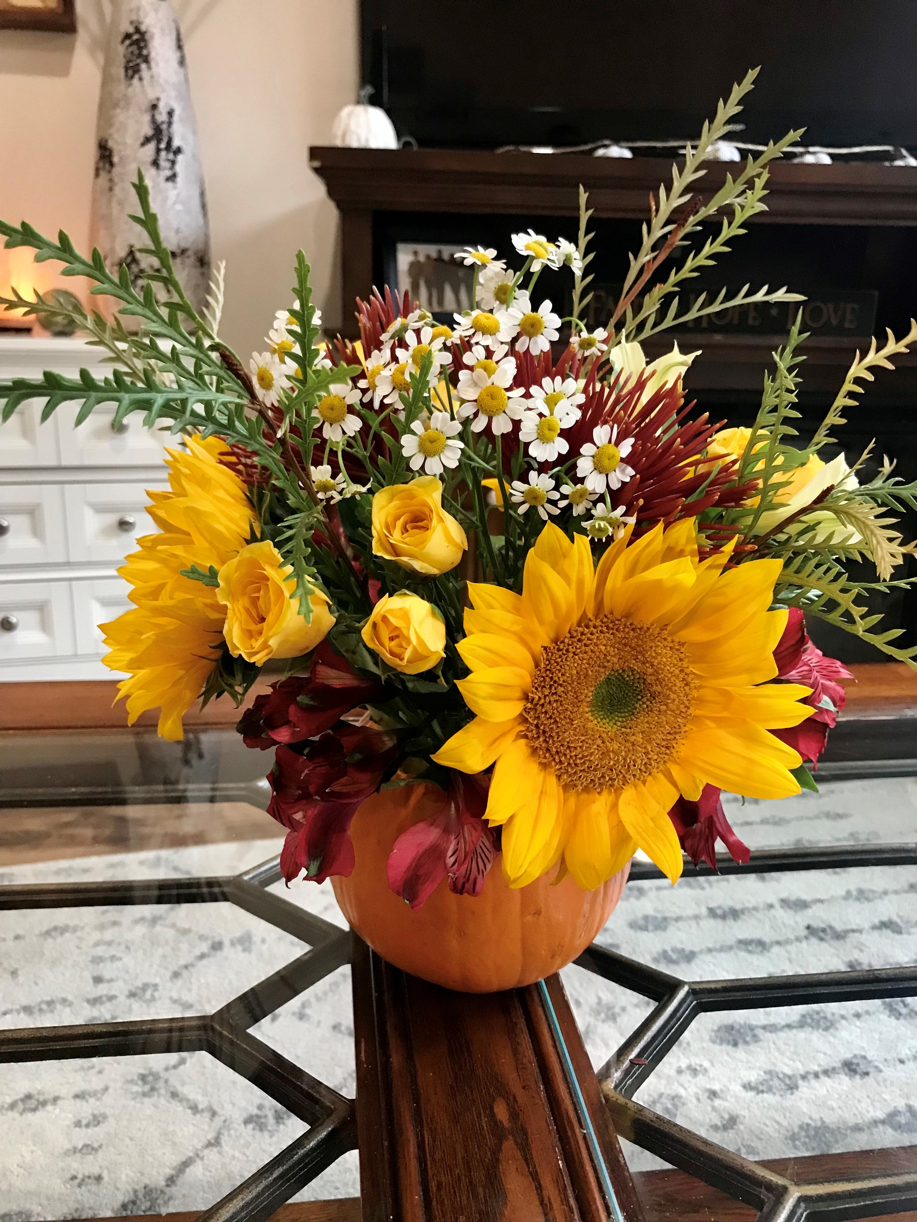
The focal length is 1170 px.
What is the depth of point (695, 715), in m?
0.425
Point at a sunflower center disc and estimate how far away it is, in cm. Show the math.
Location: (610, 704)
Endpoints: (556, 775), (664, 629)
Span in the image = √((664 − 556)² + (775 − 629)²) = 182 px
Actual span ≈ 6.5 cm
Depth = focal length × actual span ÷ span in the image = 1170 × 6.5 ÷ 182 = 41.8 cm
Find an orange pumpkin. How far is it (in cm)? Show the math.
Location: (464, 922)
Endpoints: (334, 877), (581, 951)
Span in the image = √((581 − 334)² + (951 − 877)²) = 258 px
Actual span ≈ 10.6 cm
Depth = focal length × actual span ÷ span in the image = 1170 × 10.6 ÷ 258 = 48.1 cm
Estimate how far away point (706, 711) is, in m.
0.424
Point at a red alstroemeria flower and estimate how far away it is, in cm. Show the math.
Location: (327, 796)
Endpoints: (286, 880), (361, 726)
Span in the image = √((361 − 286)² + (880 − 726)²) = 171 px
Actual span ≈ 6.4 cm
Depth = focal length × actual span ÷ span in the image = 1170 × 6.4 ÷ 171 = 43.8 cm
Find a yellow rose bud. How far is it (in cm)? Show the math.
Location: (268, 607)
Endpoints: (235, 557), (298, 655)
Span in the image = √((298 − 235)² + (655 − 557)²) = 117 px
Actual span ≈ 4.0 cm
Depth = focal length × actual span ÷ span in the image = 1170 × 4.0 ÷ 117 = 40.0 cm
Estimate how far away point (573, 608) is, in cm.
41.6
